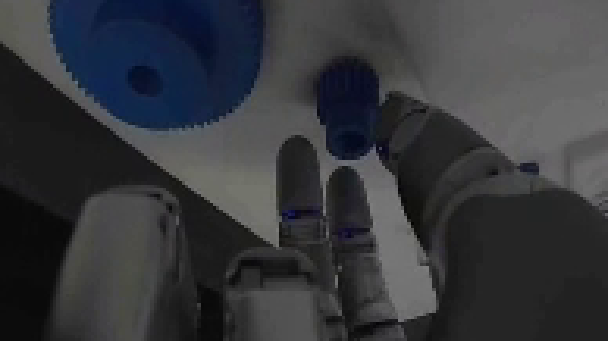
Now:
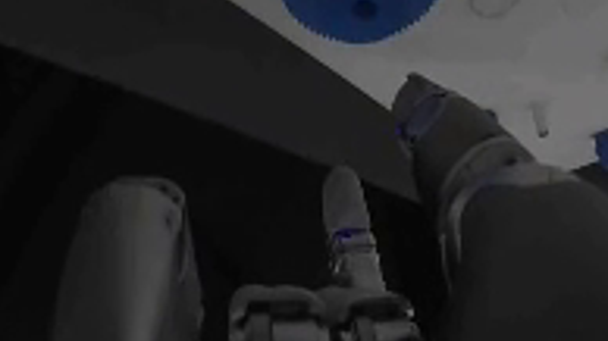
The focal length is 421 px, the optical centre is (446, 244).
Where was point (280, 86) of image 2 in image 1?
[104, 171]
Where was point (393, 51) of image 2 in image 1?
[211, 145]
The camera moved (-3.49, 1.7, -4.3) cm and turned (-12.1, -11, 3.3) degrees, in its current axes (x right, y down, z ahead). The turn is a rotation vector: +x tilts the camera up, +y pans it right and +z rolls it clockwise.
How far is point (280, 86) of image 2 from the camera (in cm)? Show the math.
In image 1: (104, 171)
Lens distortion: too large to triangulate
Depth ≈ 21.5 cm
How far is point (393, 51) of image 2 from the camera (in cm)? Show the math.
In image 1: (211, 145)
Lens distortion: too large to triangulate
Depth ≈ 19.8 cm
